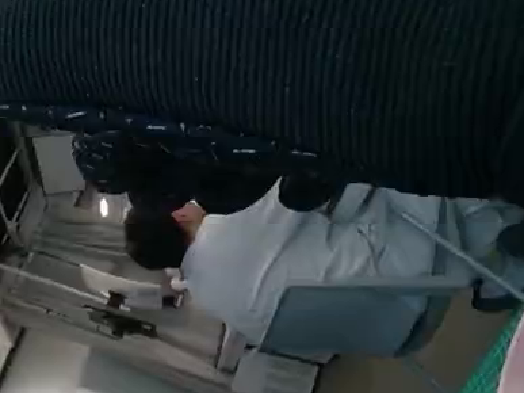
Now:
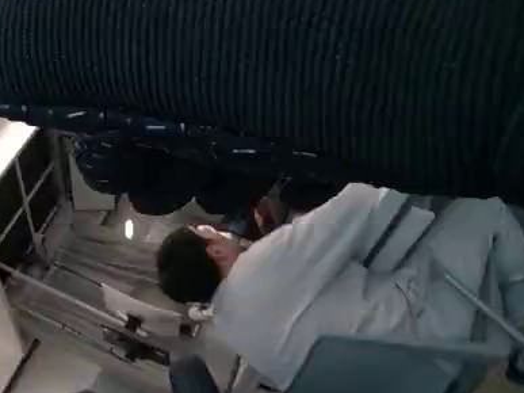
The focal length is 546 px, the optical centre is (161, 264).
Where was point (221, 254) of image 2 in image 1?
[187, 218]
